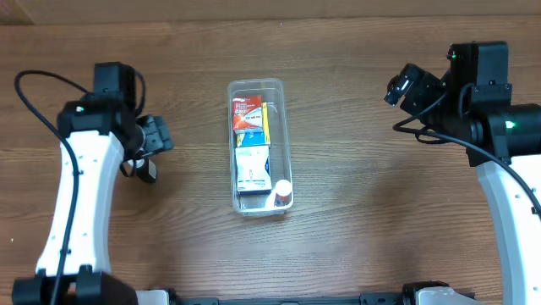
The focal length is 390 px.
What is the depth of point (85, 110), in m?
0.50
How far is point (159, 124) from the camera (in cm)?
71.5
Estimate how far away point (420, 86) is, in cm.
58.4
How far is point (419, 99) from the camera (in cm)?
59.0
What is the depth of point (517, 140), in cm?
41.7
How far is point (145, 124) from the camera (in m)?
0.69
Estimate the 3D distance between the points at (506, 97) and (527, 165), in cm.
10.0
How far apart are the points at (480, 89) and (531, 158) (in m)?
0.10
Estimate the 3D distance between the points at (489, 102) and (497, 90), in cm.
1.6
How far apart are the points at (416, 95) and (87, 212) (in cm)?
48.0
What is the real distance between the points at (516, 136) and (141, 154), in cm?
55.7
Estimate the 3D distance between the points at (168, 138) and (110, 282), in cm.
33.8
